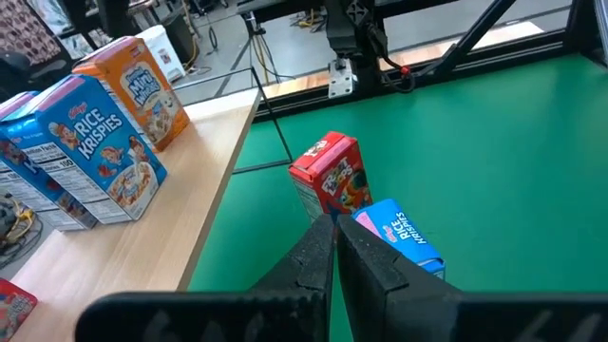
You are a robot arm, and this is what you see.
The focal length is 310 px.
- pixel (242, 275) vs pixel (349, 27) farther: pixel (349, 27)
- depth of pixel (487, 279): 306 mm
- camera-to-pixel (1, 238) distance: 2255 mm
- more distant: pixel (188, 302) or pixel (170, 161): pixel (170, 161)
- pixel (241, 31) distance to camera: 4471 mm
